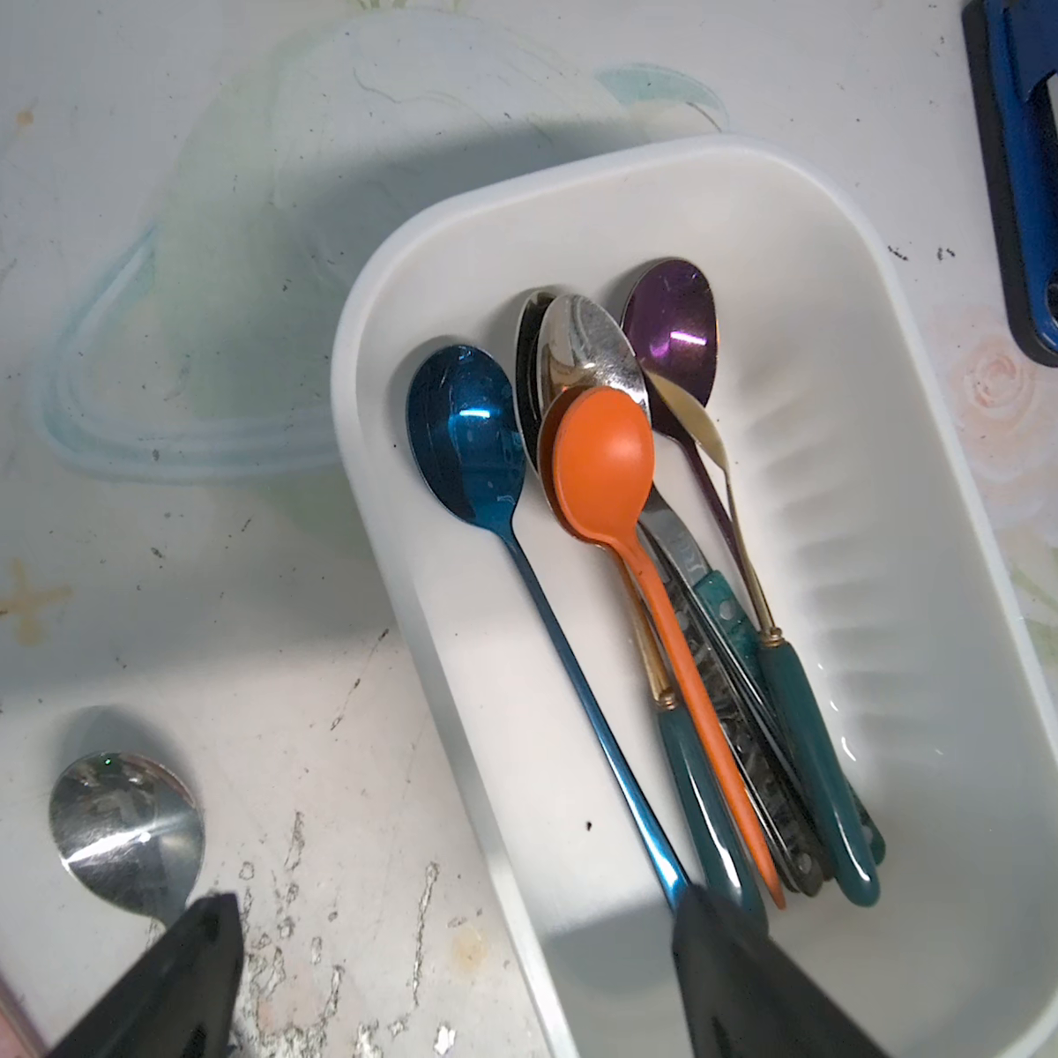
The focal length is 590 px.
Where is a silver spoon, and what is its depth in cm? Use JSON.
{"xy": [126, 824], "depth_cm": 16.0}
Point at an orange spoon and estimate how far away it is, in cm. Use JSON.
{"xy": [596, 453], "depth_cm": 18.5}
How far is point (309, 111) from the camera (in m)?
0.20
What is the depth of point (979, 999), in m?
0.17
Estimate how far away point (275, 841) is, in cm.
18.6
